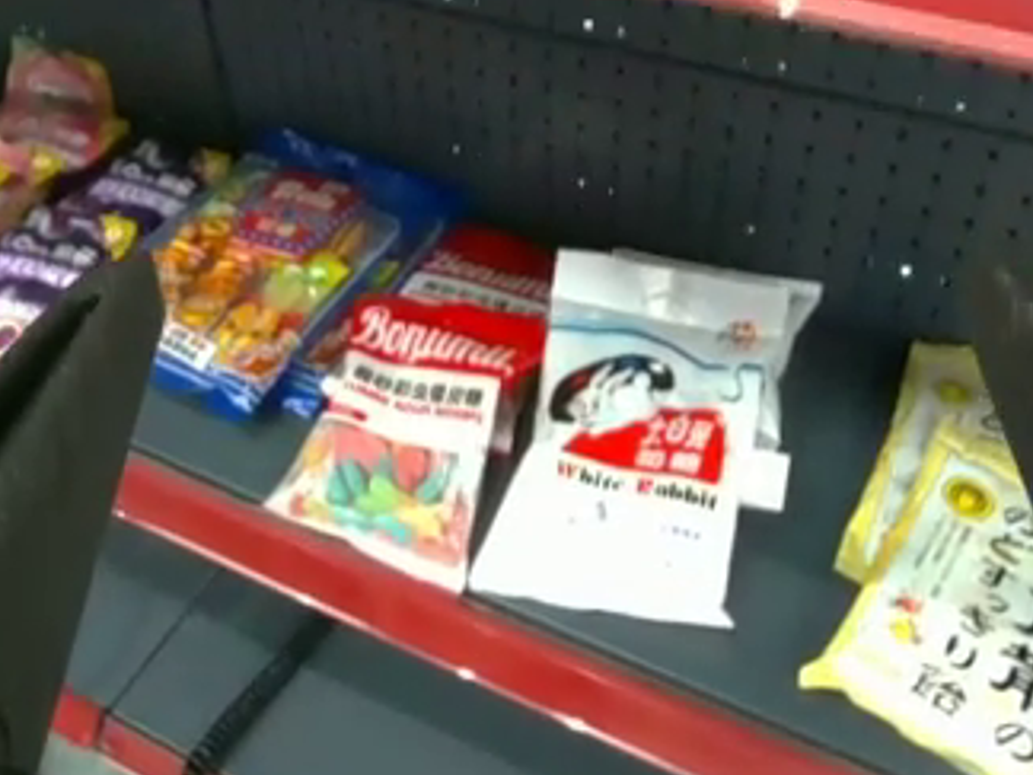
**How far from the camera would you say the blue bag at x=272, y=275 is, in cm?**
about 70.1 centimetres

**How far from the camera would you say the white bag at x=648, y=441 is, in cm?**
about 58.2 centimetres

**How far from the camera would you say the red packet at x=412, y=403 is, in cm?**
about 61.2 centimetres

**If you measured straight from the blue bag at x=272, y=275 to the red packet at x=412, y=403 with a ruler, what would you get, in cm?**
about 15.5 centimetres

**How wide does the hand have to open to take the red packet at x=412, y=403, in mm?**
about 102 millimetres

